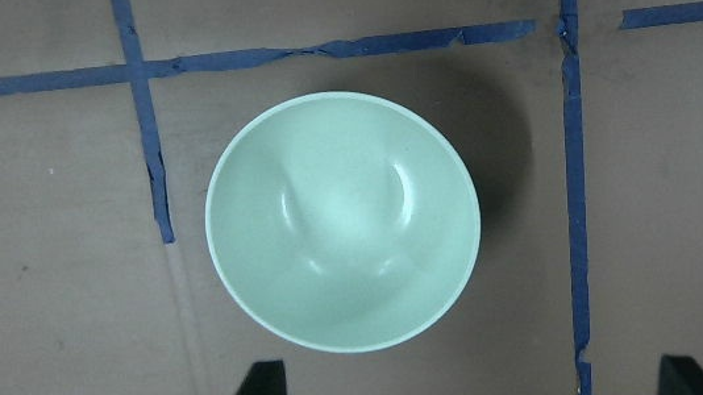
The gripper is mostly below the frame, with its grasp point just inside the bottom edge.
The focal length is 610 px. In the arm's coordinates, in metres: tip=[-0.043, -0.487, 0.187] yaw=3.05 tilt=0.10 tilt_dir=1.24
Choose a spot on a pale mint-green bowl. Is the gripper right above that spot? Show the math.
Pale mint-green bowl: pixel (344, 208)
Spot straight below the gripper: (455, 209)
Error right in the image ≈ -0.063 m
Error up in the image ≈ -0.009 m
Image right, in the arm's axes = (cos(yaw), sin(yaw)) = (cos(3.05), sin(3.05)) = (-0.996, 0.091)
Image up, in the arm's axes = (-sin(yaw), cos(yaw)) = (-0.091, -0.996)
Move = error right × image right + error up × image up = -0.063 × (-0.996, 0.091) + (-0.009) × (-0.091, -0.996) = (0.064, 0.003) m
Goal = tip + move = (-0.043, -0.487) + (0.064, 0.003) = (0.021, -0.484) m
Distance to move = √(0.064² + 0.003²) = 0.064 m
Lined up (within 0.02 m)? 0.064 ≥ 0.02, so no
